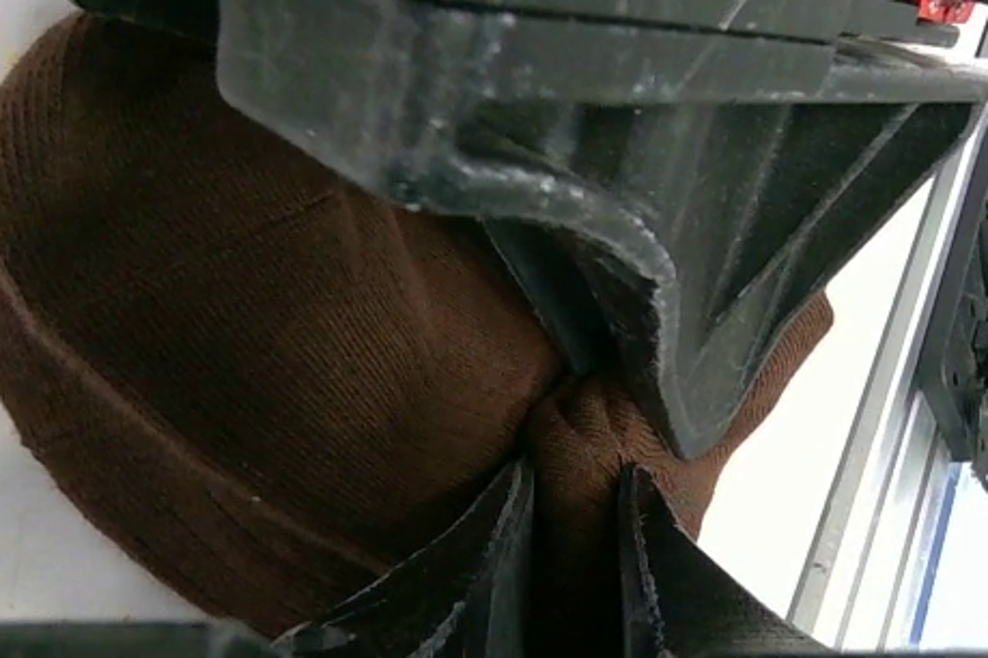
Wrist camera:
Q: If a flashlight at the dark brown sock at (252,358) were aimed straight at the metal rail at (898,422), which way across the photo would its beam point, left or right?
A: right
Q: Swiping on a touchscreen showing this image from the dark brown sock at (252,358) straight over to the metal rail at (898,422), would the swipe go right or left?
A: right
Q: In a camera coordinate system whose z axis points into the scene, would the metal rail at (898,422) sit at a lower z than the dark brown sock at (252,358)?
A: no
